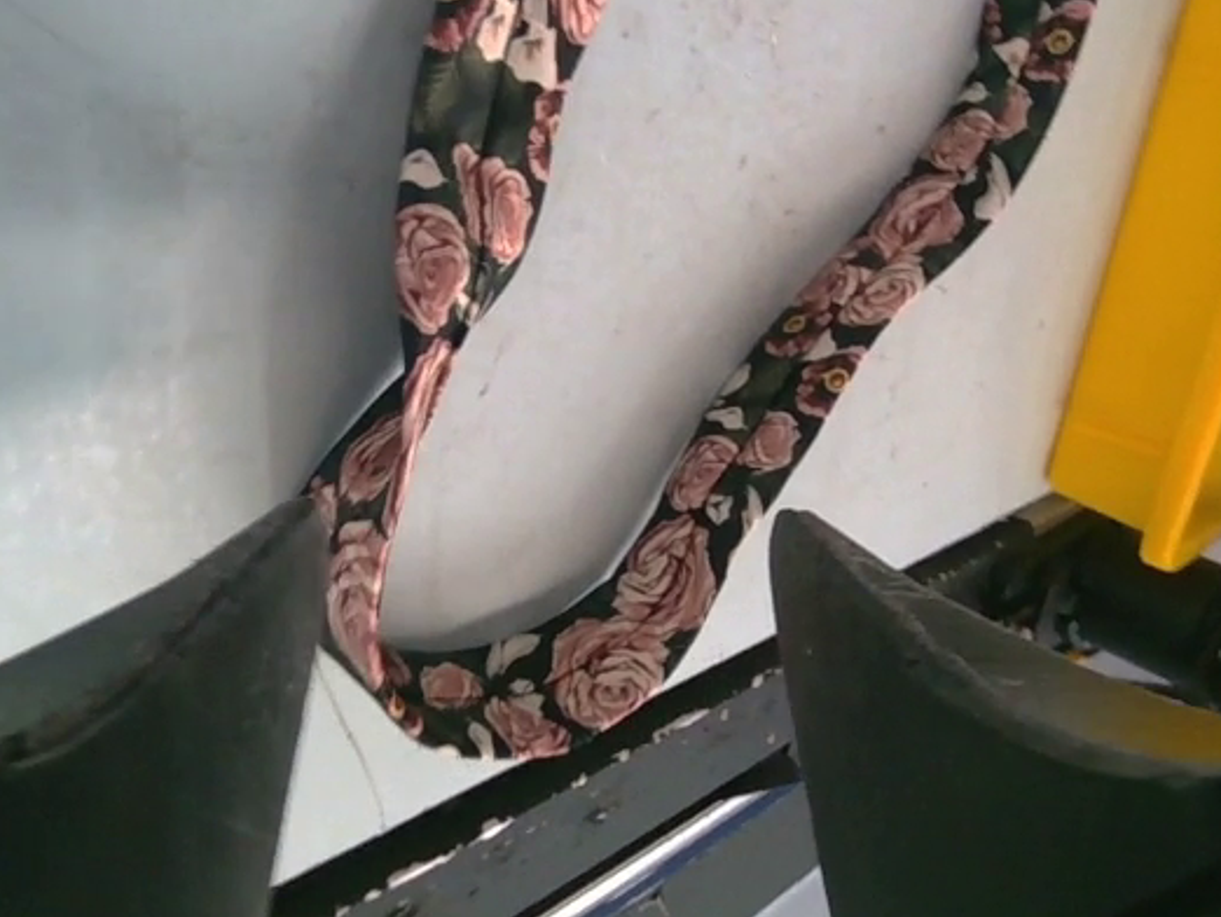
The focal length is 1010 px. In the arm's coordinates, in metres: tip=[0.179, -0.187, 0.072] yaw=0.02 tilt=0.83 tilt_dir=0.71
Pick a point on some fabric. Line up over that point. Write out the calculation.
Fabric: pixel (515, 698)
Where the gripper would land: (387, 434)
Error right in the picture ≈ 0.030 m
Error up in the picture ≈ -0.077 m
Picture right, in the arm's axes = (cos(yaw), sin(yaw)) = (cos(0.02), sin(0.02)) = (1.000, 0.020)
Picture up, in the arm's axes = (-sin(yaw), cos(yaw)) = (-0.020, 1.000)
Move = error right · picture right + error up · picture up = 0.030 · (1.000, 0.020) + (-0.077) · (-0.020, 1.000) = (0.032, -0.076) m
New position = tip + move = (0.179, -0.187) + (0.032, -0.076) = (0.211, -0.263) m
Distance to move = √(0.032² + (-0.076)²) = 0.082 m
Lined up to begin with (within 0.02 m)? 0.082 ≥ 0.02, so no
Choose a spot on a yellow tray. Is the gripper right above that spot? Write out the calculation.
Yellow tray: pixel (1212, 419)
Where the gripper would land: (387, 434)
Error right in the picture ≈ 0.342 m
Error up in the picture ≈ -0.080 m
Picture right, in the arm's axes = (cos(yaw), sin(yaw)) = (cos(0.02), sin(0.02)) = (1.000, 0.020)
Picture up, in the arm's axes = (-sin(yaw), cos(yaw)) = (-0.020, 1.000)
Move = error right · picture right + error up · picture up = 0.342 · (1.000, 0.020) + (-0.080) · (-0.020, 1.000) = (0.344, -0.073) m
New position = tip + move = (0.179, -0.187) + (0.344, -0.073) = (0.523, -0.260) m
Distance to move = √(0.344² + (-0.073)²) = 0.352 m
Lined up (within 0.02 m)? 0.352 ≥ 0.02, so no
